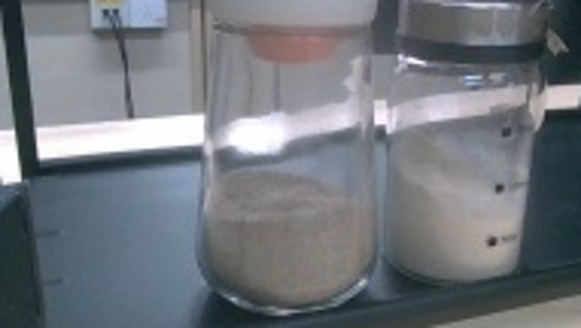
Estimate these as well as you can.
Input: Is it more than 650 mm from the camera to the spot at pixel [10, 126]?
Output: yes
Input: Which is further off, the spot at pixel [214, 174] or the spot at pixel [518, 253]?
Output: spot at pixel [518, 253]
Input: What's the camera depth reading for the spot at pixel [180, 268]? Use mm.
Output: 303
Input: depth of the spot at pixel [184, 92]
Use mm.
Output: 1779
